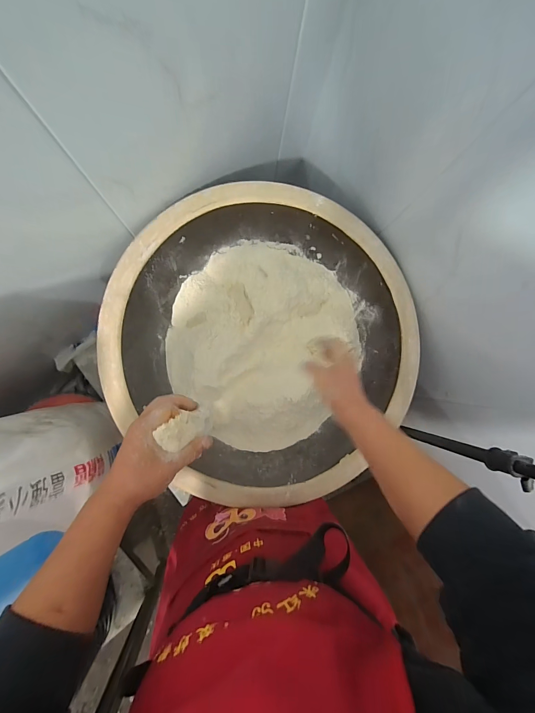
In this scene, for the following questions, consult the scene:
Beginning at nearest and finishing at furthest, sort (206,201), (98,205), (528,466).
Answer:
(528,466) < (98,205) < (206,201)

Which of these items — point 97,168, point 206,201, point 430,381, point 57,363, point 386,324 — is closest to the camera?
point 97,168

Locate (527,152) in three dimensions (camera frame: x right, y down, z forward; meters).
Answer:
(0.295, -0.231, 0.358)

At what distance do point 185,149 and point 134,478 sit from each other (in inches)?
20.15

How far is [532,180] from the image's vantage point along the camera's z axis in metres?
0.367

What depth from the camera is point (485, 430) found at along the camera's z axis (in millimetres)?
624

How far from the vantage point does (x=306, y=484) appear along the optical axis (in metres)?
0.593

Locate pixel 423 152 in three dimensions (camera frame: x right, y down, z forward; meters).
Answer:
(0.241, -0.314, 0.486)

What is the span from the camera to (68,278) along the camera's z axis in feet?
1.957

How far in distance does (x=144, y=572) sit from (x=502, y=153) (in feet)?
4.549

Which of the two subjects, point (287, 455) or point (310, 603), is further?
point (287, 455)

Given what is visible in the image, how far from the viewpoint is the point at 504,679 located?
0.226 m

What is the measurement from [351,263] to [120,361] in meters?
0.500

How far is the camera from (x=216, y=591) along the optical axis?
36.1cm

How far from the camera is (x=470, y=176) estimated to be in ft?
1.418

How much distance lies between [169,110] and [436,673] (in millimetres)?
642

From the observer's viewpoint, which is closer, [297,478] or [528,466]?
[528,466]

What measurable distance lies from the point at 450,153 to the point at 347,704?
59.9 centimetres

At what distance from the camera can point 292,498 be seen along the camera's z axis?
585 millimetres

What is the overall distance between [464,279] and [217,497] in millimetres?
563

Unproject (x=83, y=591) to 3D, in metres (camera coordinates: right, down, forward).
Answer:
(-0.177, 0.227, 0.305)

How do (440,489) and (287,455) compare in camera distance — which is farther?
(287,455)

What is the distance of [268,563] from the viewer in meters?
0.382
